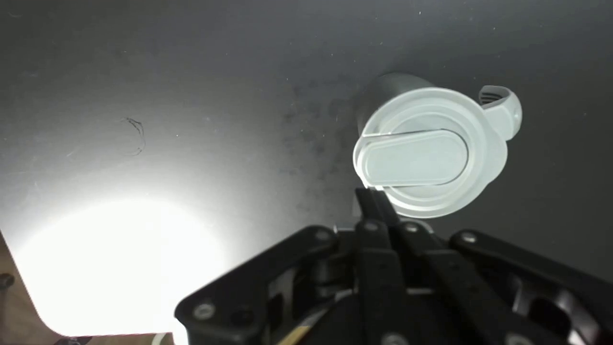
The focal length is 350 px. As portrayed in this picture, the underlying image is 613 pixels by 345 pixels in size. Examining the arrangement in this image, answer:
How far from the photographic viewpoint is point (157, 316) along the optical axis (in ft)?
2.07

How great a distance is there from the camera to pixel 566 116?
42.8cm

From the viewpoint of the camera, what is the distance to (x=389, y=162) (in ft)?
0.74

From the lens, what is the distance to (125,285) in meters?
0.62

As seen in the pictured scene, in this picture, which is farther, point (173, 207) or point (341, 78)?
point (173, 207)

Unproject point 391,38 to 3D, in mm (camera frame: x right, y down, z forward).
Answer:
(100, -165, 427)

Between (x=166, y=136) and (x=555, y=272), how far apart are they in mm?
503

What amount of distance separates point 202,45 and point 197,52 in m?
0.01

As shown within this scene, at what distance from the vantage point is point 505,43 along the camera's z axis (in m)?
0.41

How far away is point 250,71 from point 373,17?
16.9 centimetres

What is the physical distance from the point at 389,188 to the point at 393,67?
257 millimetres

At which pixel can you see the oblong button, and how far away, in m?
(414, 158), 0.224 m

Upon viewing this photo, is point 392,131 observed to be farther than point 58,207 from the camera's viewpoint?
No

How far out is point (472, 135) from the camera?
22.0cm

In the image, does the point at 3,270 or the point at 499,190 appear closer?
the point at 499,190

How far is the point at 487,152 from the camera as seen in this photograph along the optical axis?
22.3 cm

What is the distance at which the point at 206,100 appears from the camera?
0.49 metres

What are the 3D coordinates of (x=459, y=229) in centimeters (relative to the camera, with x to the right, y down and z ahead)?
(21.2, 7.9, 49.5)
